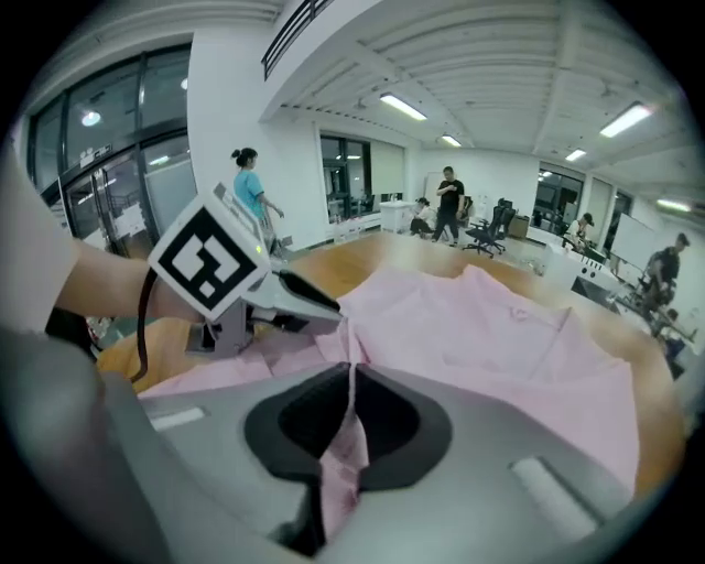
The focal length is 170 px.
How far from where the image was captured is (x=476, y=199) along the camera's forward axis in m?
4.42

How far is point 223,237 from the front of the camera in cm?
8.5

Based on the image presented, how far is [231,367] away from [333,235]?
3.94m

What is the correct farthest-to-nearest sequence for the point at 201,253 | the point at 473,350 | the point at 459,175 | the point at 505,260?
1. the point at 459,175
2. the point at 505,260
3. the point at 473,350
4. the point at 201,253

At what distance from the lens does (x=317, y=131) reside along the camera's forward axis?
266.9cm

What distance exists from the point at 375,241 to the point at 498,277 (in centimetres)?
37.2

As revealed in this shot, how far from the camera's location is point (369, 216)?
14.721ft

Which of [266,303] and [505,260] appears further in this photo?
[505,260]

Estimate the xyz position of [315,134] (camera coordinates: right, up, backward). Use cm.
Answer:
(-78.6, 302.2, -269.0)

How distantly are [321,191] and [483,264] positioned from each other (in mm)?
3688

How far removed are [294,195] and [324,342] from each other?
3.49 m

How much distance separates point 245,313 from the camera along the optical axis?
0.404ft

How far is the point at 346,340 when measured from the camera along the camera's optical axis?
19.7 cm

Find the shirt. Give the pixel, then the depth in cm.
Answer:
(497, 329), 18.9 cm

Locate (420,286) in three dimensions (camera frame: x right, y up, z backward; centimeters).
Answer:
(11.6, -0.8, -27.9)

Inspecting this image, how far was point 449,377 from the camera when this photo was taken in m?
0.15

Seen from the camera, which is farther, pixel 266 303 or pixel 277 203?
pixel 277 203

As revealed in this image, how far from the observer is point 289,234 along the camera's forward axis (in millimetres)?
3162
